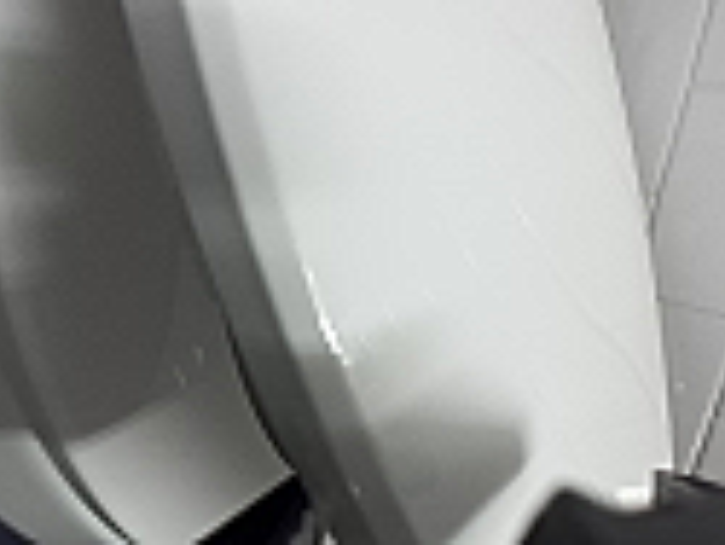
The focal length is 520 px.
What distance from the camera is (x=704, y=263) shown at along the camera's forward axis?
376mm

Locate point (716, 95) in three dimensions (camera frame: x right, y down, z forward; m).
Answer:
(0.250, -0.125, 0.357)

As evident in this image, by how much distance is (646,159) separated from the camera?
0.395m

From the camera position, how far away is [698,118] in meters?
0.367

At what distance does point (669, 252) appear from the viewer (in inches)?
15.35

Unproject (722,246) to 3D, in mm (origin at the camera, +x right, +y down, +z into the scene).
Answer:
(263, -19, 368)

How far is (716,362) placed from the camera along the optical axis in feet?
1.246

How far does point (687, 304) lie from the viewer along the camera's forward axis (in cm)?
38.7

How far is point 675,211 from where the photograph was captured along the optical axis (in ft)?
1.260

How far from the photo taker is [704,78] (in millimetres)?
360

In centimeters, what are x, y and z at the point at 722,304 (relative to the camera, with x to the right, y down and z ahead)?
(26.8, 2.4, 37.3)

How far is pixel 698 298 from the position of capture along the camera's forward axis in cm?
38.2
